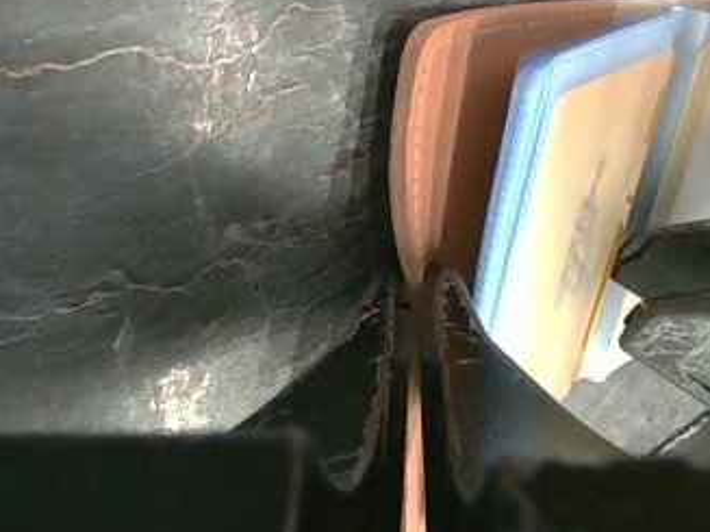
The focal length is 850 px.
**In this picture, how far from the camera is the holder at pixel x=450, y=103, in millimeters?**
132

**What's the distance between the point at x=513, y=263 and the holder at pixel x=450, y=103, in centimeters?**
3.4

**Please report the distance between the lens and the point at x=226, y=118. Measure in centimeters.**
11.1

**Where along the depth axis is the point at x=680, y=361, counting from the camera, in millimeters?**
171

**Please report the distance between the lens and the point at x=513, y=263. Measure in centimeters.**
15.1

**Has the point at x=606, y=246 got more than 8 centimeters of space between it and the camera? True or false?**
True.

